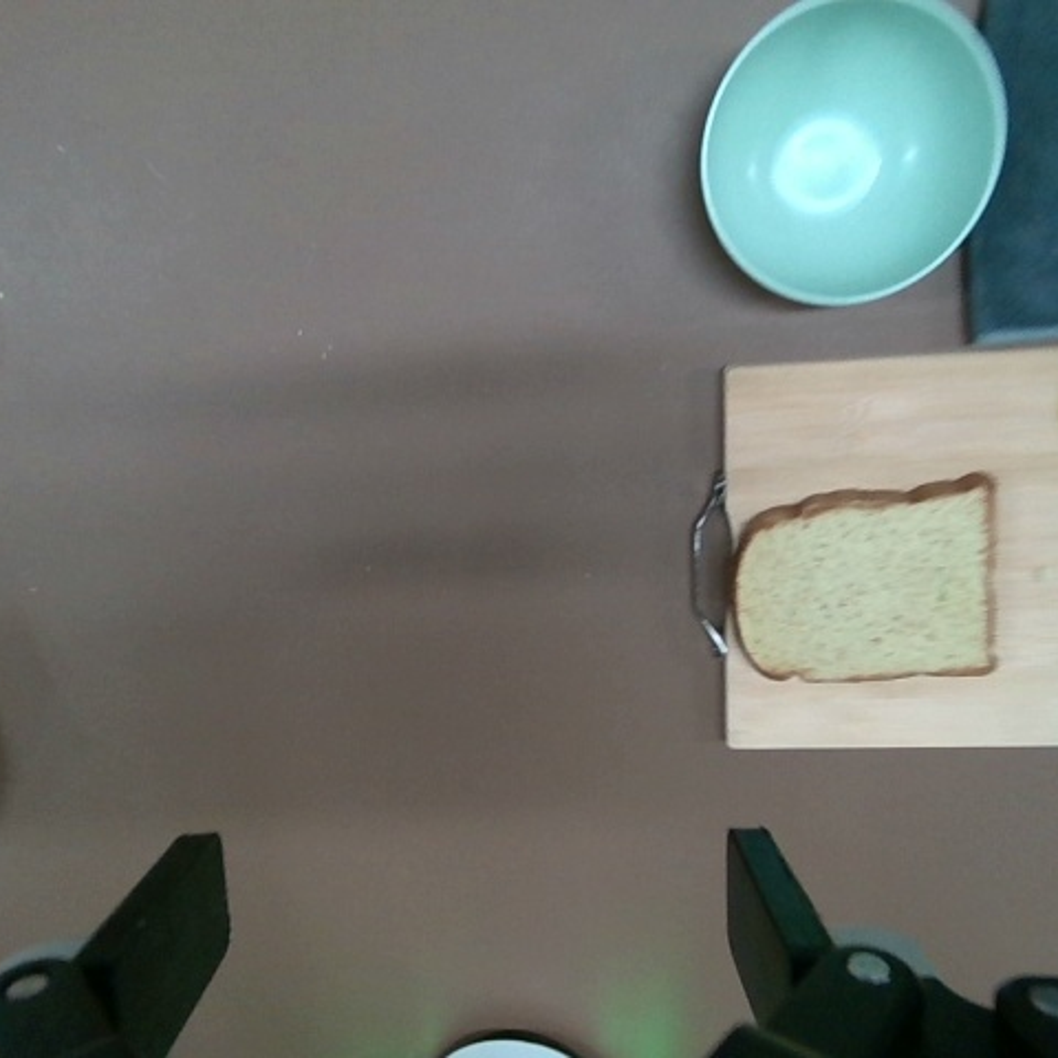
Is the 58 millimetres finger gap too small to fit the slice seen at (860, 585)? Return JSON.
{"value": true}
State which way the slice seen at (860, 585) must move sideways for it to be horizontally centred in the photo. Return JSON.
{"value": "left"}
